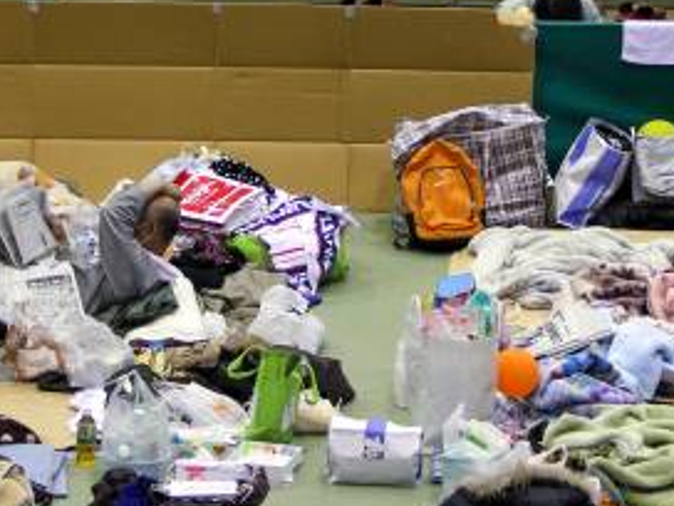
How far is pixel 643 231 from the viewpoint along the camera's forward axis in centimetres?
1885

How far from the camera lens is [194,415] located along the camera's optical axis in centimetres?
1638

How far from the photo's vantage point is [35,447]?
16204mm

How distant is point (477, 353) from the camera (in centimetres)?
1641

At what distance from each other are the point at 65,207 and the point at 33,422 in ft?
7.05

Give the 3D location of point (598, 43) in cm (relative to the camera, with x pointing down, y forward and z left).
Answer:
(-107, 1945, -134)

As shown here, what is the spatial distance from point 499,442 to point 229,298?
206cm

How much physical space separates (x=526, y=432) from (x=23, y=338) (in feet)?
7.68

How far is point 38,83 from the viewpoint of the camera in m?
19.3

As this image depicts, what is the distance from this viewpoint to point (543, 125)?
18998 mm

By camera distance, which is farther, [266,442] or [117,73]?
[117,73]

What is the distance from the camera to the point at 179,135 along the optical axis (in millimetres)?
19331

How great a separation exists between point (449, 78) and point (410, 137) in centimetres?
52

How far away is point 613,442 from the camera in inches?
630

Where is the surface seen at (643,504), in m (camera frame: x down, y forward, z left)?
(1.04, 15.65, -1.26)

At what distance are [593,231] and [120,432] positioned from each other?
333cm

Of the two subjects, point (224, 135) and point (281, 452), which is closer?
point (281, 452)

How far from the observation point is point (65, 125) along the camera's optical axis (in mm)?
19328

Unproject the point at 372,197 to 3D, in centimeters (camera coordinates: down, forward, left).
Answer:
(-28, 1937, -18)

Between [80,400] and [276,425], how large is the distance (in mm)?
887
